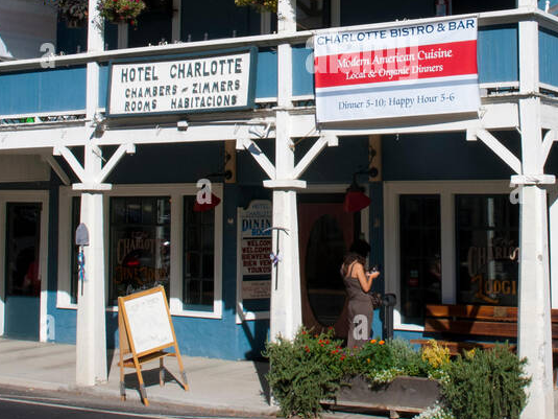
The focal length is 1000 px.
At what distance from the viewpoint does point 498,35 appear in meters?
10.8

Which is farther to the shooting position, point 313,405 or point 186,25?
point 186,25

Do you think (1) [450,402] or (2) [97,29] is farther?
(2) [97,29]

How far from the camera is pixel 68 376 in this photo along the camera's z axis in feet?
48.6

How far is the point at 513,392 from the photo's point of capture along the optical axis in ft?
34.1

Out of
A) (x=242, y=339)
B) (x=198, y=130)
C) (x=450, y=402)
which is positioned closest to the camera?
(x=450, y=402)

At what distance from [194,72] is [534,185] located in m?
4.95

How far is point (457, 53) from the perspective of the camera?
1099cm

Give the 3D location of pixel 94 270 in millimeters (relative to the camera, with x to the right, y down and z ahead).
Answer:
(-2477, 795, 13903)

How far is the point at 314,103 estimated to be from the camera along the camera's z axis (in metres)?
12.2

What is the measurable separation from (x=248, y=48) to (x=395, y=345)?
4204 millimetres

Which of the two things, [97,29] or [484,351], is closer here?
[484,351]

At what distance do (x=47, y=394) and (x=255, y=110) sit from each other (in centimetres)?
473

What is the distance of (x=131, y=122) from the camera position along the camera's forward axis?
14098mm

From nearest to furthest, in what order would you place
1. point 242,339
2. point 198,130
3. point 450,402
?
point 450,402
point 198,130
point 242,339

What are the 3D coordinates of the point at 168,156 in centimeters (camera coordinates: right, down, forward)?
(-181, -89, 1666)

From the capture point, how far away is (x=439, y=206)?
551 inches

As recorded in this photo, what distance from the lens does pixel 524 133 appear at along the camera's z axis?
1062cm

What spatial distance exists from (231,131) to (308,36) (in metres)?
1.72

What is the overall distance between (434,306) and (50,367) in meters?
5.93

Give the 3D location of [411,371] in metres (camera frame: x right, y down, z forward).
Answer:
(1.48, 1.79, 11.26)

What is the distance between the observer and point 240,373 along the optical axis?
1471 cm

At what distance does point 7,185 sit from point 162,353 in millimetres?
6095
